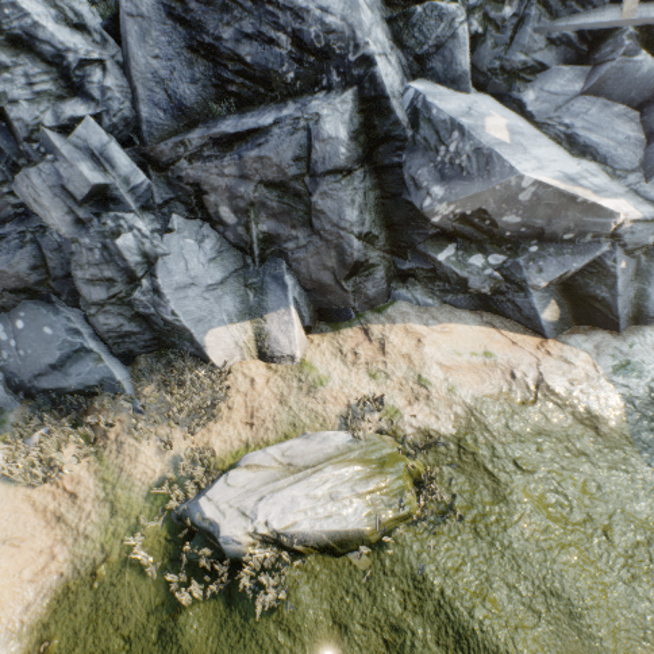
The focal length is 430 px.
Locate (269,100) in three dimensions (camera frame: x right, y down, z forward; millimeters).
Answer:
(-1181, -4699, 9078)

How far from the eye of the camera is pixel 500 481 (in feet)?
25.2

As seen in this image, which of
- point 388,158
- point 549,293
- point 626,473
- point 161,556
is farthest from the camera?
point 549,293

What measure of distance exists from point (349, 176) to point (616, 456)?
7631 mm

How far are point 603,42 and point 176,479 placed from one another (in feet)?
45.3

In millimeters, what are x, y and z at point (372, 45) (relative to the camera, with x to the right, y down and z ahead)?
(894, -5494, 8465)

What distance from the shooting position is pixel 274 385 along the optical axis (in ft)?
30.4

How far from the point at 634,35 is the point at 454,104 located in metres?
4.61

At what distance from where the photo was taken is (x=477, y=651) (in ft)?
19.4

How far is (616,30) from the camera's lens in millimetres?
10019

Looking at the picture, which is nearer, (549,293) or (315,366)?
(315,366)

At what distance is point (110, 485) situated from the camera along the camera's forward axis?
8.29 m

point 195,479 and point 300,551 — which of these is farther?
point 195,479

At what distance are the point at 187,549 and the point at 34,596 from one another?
2407 mm

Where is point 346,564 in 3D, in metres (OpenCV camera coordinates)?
(0.32, 3.75, 6.78)

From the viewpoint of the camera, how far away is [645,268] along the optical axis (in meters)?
11.0

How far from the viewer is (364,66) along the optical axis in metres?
8.54

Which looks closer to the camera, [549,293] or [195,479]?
[195,479]

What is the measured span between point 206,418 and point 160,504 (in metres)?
1.73

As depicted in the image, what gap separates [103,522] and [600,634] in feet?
26.7

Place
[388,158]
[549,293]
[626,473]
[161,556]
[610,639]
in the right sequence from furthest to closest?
1. [549,293]
2. [388,158]
3. [626,473]
4. [161,556]
5. [610,639]

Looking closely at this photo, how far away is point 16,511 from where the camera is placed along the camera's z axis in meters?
7.96

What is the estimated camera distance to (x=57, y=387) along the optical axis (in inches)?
376
